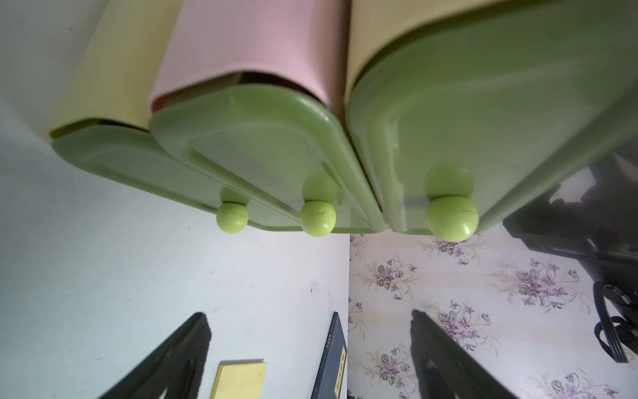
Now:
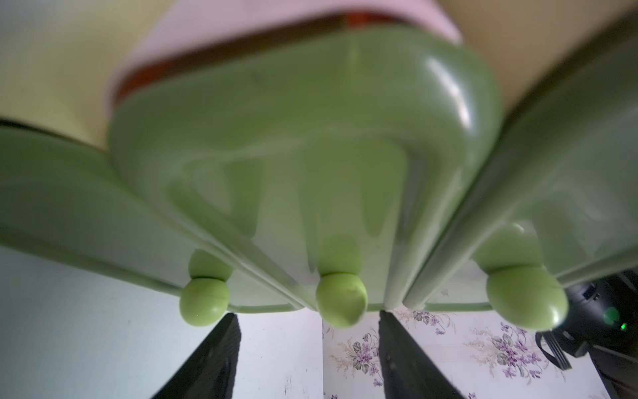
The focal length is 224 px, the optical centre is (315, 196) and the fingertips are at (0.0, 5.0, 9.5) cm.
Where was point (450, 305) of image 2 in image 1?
[420, 229]
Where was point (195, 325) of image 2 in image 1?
[225, 231]
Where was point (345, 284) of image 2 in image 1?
[316, 208]
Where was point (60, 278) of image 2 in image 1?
[147, 197]
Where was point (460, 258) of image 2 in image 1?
[391, 190]
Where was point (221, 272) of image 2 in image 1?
[242, 200]
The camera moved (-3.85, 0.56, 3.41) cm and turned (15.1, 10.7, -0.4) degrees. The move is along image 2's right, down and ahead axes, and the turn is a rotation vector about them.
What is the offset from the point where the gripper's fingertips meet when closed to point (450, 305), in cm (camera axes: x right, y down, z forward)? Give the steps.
In image 1: (420, 229)
Lens distortion: small
Without the rotation = (420, 229) rotated by (-15.1, -10.7, 0.4) degrees = (378, 289)
Parallax in x = 378 - 450 = -72 px
Pixels from centre = 378 - 315 = 63 px
Depth = (focal length * move right - pixels from centre * move ahead) / parallax = (224 * (-3.85) - 63 * 3.41) / (-72) = (-862.4 - 214.83) / (-72) = -1077.23 / (-72) = 15.0 cm
Right of the camera ≈ 9.1 cm
Down from the camera ≈ 6.8 cm
From the fingertips = (right, down, depth) - fingertips = (9.1, 6.8, 15.0) - (0.0, 5.0, 9.5) = (9.1, 1.8, 5.5) cm
Between the fingers? no
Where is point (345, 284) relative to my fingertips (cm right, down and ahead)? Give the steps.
In image 1: (316, 208)
Lens distortion: small
Without the rotation = (316, 208) rotated by (-15.1, -10.7, 0.4) degrees = (272, 270)
Parallax in x = 272 - 345 = -73 px
Pixels from centre = 272 - 315 = -43 px
Depth = (focal length * move right - pixels from centre * move ahead) / parallax = (224 * (-3.85) - (-43) * 3.41) / (-73) = (-862.4 - (-146.63)) / (-73) = -715.77 / (-73) = 9.8 cm
Right of the camera ≈ 1.3 cm
Down from the camera ≈ 3.6 cm
From the fingertips = (right, down, depth) - fingertips = (1.3, 3.6, 9.8) - (0.0, 5.0, 9.5) = (1.3, -1.4, 0.3) cm
Between the fingers? maybe
